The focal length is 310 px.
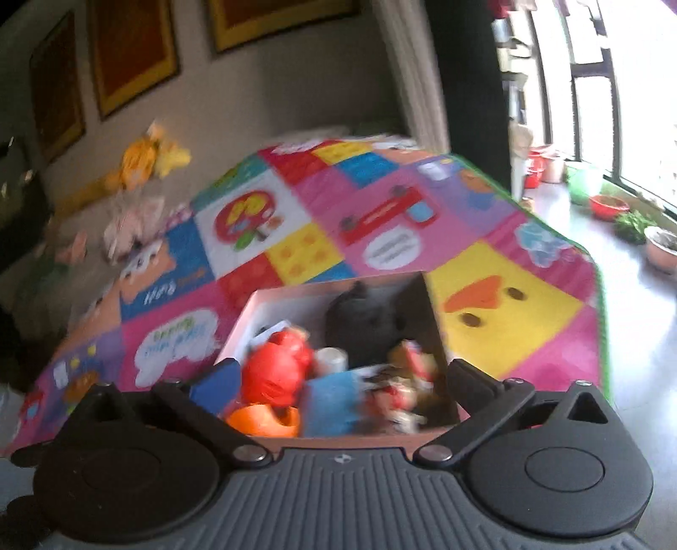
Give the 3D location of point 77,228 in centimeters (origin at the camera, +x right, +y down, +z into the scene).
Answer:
(-169.6, -35.8, 145.5)

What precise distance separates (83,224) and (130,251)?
0.80 m

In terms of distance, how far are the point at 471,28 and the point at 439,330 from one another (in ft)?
3.66

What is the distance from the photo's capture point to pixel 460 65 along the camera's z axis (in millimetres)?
840

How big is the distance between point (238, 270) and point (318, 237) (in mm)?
145

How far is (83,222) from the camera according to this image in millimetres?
1436

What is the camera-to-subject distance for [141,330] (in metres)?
0.44

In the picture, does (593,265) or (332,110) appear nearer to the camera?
(593,265)

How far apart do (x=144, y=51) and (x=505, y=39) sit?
1824 mm

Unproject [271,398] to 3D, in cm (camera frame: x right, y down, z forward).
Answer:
(-5.6, 8.8, 23.0)

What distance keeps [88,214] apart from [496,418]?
2134 millimetres

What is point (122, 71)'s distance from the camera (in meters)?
1.16

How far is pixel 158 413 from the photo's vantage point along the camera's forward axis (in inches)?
2.84

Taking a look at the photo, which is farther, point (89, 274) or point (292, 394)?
point (89, 274)

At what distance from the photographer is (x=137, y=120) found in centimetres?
131.8

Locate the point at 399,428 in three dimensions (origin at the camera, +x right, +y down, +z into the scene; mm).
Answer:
(36, 92, 186)

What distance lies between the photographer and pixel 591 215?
1742mm

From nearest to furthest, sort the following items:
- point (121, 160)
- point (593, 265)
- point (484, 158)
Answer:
point (593, 265) < point (484, 158) < point (121, 160)

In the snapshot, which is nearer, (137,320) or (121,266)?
(137,320)

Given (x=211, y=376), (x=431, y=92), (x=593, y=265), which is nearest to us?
(x=211, y=376)

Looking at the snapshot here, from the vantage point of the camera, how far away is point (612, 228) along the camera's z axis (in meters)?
1.54

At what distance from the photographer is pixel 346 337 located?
0.907 ft

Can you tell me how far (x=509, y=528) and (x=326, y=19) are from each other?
5.180 ft
